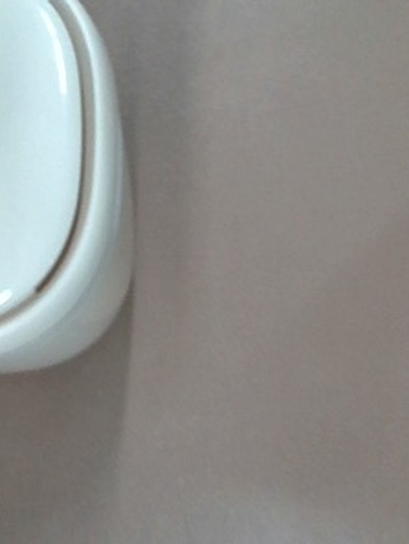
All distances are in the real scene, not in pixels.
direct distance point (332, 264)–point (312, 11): 0.128 m
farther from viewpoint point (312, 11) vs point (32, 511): point (312, 11)
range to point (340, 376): 0.330 m
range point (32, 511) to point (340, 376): 0.156 m
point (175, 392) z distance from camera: 0.327 m
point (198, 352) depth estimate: 0.331 m
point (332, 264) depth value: 0.340 m
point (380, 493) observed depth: 0.321 m
